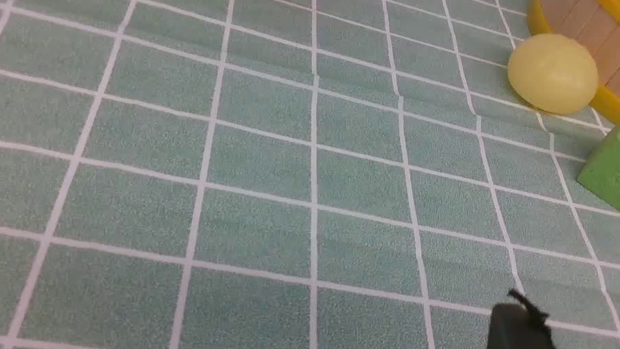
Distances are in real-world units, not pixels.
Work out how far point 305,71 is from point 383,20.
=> 8.8 cm
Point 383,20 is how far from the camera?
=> 38.9 cm
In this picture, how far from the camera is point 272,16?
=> 35.3 cm
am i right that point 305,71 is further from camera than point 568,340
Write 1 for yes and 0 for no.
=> 1
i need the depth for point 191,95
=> 28.7 cm
